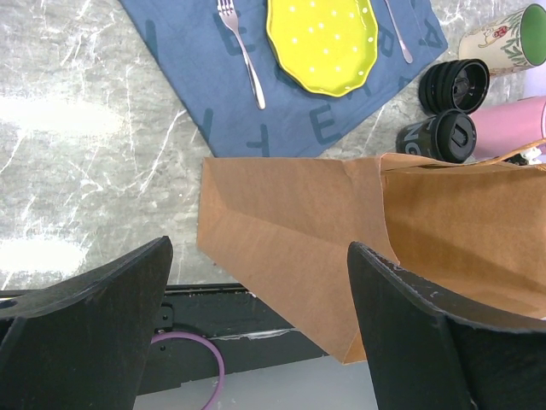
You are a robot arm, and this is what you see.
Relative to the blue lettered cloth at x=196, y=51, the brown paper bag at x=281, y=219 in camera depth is closer.
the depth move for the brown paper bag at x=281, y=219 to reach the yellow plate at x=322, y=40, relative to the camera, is farther
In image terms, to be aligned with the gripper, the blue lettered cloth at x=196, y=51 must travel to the right.
